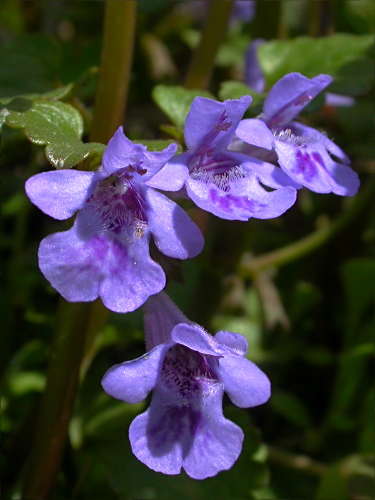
Question: If I drew a straight line from the serrated green leaf seen at 176,102 to the flower cluster seen at 135,279, how long would it be (inches)? A rough figure will do. Write numbers in words.
Answer: One inch

Question: Teleop here, how wide is the flower cluster seen at 135,279 so I can set the jaws (inches)? A rough figure will do. Write numbers in words.
Answer: One inch

Question: Which has the larger distance to the camera, the flower cluster seen at 135,279 or the serrated green leaf seen at 176,102?
Answer: The serrated green leaf

